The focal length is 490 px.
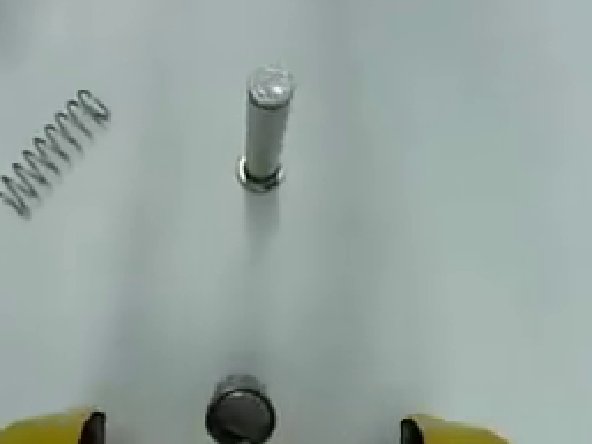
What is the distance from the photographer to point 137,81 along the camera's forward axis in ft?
0.598

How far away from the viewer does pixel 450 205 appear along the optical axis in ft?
0.596

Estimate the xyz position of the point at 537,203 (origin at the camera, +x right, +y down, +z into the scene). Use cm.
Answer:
(10.2, -0.7, 18.7)

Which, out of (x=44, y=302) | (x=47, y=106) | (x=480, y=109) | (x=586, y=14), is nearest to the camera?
(x=44, y=302)

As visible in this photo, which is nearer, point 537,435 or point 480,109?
point 537,435

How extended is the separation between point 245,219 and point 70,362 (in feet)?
0.261

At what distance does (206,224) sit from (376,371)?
0.257 feet

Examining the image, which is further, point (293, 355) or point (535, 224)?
point (535, 224)

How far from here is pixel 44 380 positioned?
0.146m

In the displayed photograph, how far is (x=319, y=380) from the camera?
158 millimetres

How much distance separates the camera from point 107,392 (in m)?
0.148

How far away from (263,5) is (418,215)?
0.112m

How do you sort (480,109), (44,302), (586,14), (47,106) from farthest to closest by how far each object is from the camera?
(586,14) → (480,109) → (47,106) → (44,302)

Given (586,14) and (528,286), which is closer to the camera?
(528,286)

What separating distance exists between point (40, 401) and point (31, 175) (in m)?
0.085

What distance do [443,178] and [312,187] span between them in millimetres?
53

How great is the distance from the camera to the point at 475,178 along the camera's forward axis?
187 millimetres

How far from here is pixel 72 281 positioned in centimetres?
15.7

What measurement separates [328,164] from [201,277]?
62mm

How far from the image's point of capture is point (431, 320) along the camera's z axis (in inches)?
6.62

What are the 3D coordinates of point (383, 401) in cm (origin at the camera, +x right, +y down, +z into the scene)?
(3.1, 6.1, 15.8)

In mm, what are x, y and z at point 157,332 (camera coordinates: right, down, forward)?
(-46, 37, 156)

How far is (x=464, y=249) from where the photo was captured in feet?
0.581
